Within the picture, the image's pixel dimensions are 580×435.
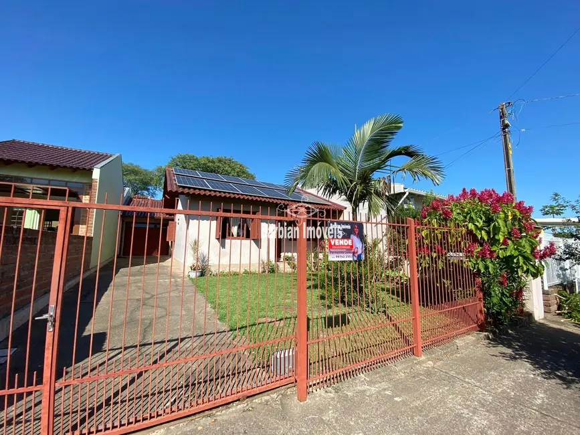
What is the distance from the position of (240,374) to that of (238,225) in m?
8.11

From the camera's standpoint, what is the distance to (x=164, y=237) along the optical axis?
62.2 ft

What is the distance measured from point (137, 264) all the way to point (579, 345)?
15962 mm

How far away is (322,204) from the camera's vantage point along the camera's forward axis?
13.2 metres

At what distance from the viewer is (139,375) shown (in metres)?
3.31

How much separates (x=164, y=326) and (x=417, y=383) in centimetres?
452

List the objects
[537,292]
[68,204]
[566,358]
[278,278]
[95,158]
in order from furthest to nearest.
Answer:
[95,158], [278,278], [537,292], [566,358], [68,204]

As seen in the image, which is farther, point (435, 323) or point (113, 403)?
point (435, 323)

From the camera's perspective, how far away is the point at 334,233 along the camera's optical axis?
12.2 feet

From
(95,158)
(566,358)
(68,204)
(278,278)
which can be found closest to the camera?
(68,204)

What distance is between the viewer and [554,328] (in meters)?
5.88

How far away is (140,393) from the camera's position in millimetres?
2922

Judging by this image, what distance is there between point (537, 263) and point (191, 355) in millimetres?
7479

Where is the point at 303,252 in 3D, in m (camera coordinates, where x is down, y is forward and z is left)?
(0.44, 3.18, -0.17)

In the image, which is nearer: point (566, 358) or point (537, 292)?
point (566, 358)

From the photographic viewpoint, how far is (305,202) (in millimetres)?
12391

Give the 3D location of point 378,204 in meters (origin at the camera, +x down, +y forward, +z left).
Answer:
(-0.30, 5.92, -2.06)

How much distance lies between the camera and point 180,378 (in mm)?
3232

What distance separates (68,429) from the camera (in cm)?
240

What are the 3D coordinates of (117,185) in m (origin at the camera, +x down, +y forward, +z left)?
(-1.81, 14.55, 9.80)

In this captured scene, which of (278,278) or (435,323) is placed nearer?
(435,323)

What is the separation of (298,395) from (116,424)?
1.84 metres

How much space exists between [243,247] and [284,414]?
327 inches
